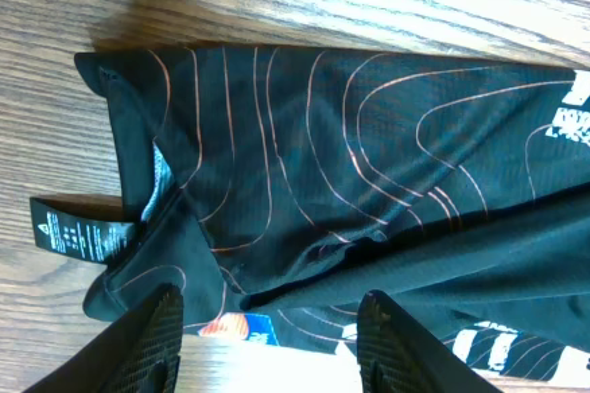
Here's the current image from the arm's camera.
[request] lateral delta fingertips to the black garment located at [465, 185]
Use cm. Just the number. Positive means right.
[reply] +7.9
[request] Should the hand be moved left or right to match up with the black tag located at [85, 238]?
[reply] left
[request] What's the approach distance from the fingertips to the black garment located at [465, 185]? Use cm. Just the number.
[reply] 8.5
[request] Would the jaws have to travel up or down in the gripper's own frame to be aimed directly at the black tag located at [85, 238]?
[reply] down
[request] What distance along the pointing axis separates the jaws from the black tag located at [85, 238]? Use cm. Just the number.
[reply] 8.9
